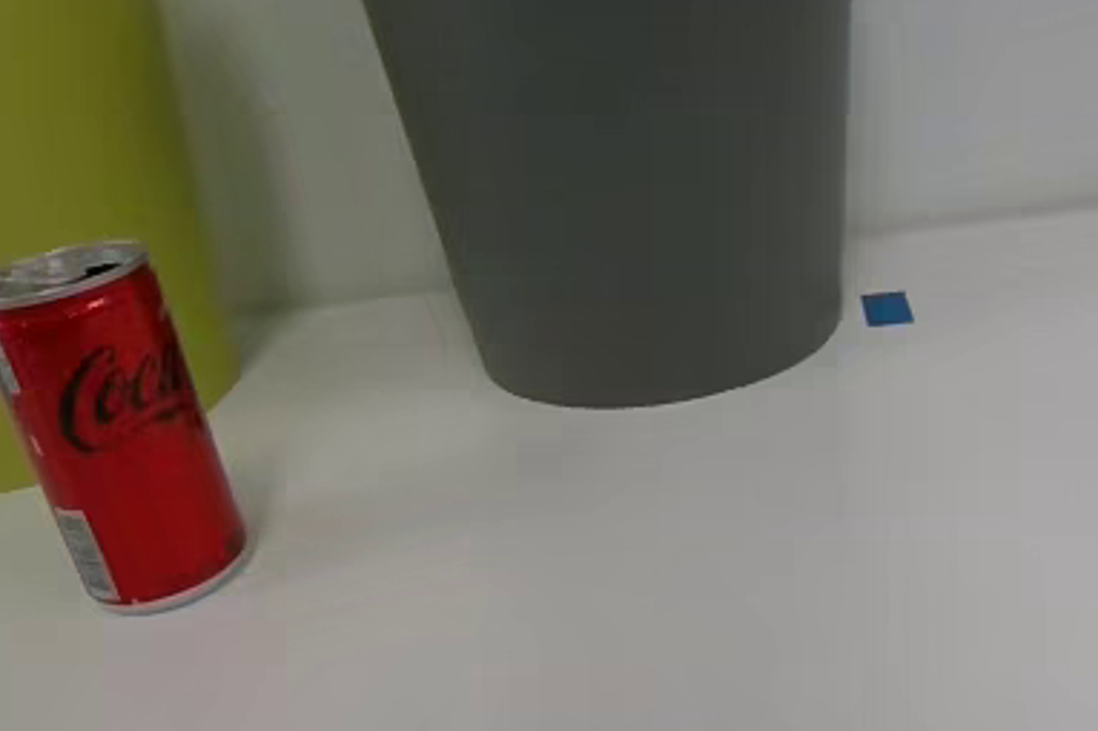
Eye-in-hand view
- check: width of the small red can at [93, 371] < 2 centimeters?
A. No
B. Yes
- A.
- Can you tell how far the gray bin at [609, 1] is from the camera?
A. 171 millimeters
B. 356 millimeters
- B.
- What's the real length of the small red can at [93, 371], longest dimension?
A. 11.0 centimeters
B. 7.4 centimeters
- A.
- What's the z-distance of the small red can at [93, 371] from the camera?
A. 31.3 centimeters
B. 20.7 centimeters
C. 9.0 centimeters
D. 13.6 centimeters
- A.
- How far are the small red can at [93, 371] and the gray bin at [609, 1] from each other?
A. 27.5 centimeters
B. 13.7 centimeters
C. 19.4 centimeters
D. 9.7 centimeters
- C.
